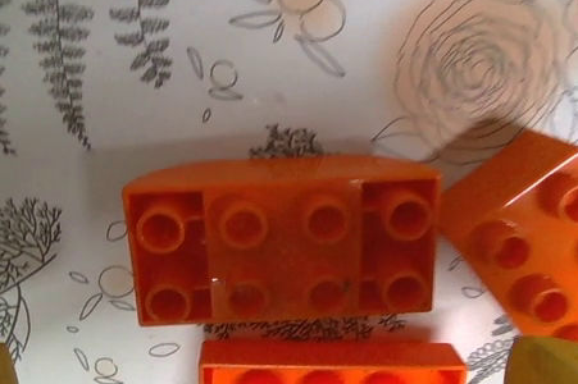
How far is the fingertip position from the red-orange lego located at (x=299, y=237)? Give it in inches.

About 1.0 inches.

